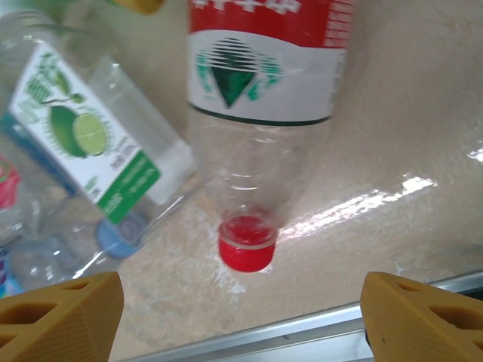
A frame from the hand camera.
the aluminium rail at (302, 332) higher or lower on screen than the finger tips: Lower
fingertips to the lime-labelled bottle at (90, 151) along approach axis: 3 inches
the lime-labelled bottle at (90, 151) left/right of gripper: Left
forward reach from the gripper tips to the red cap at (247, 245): 2 inches
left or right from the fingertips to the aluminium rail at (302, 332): Right
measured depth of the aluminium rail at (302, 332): 8 inches
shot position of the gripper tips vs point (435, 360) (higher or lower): Higher
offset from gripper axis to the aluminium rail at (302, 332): Right: 2 inches / down: 4 inches
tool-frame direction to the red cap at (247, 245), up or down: Down
